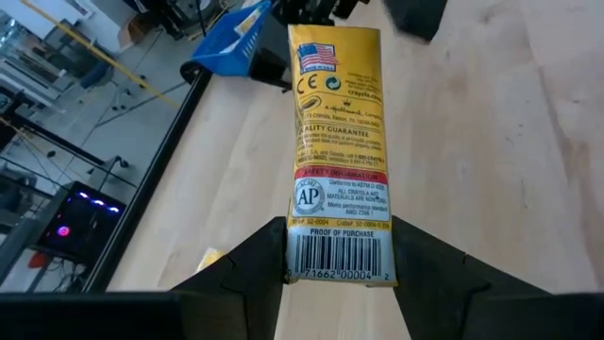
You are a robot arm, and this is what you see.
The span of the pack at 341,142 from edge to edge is 2.6 centimetres.
